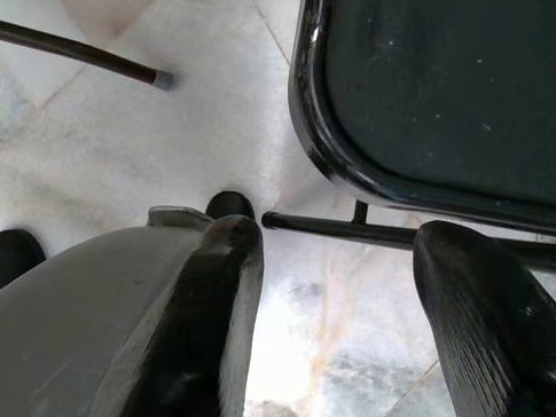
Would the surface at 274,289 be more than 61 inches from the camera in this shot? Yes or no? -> No
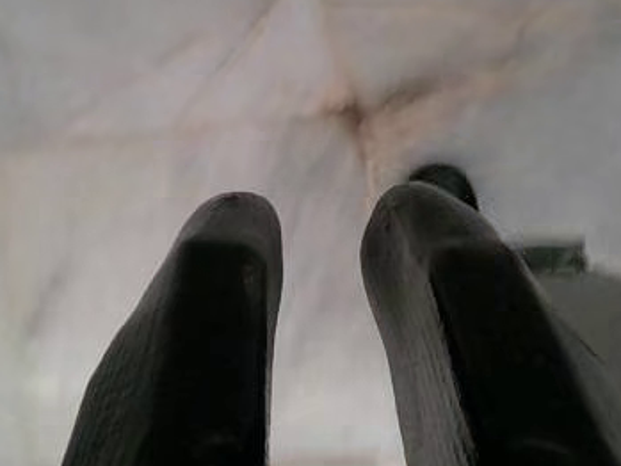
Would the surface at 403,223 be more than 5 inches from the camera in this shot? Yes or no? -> No
